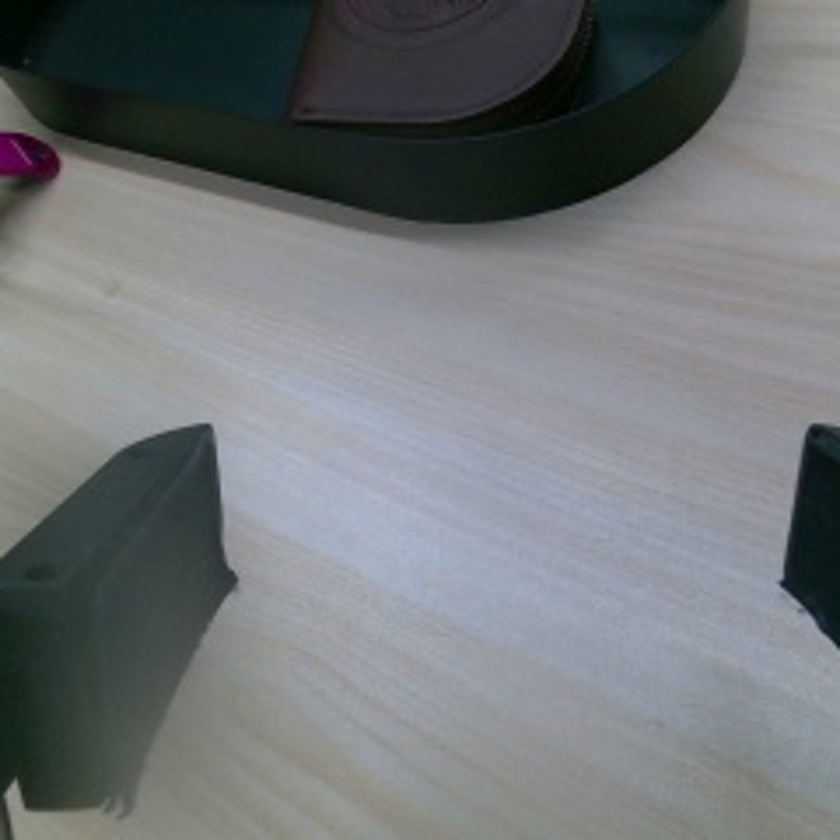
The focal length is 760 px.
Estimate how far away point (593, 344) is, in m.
0.186
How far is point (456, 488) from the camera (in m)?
0.175
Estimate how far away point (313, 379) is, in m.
0.200
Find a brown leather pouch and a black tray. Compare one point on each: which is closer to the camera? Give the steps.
Brown leather pouch: at (446, 68), depth ≈ 20.5 cm
Black tray: at (113, 57), depth ≈ 30.2 cm
Compare the depths: 20.5 < 30.2
Closer to the camera: brown leather pouch
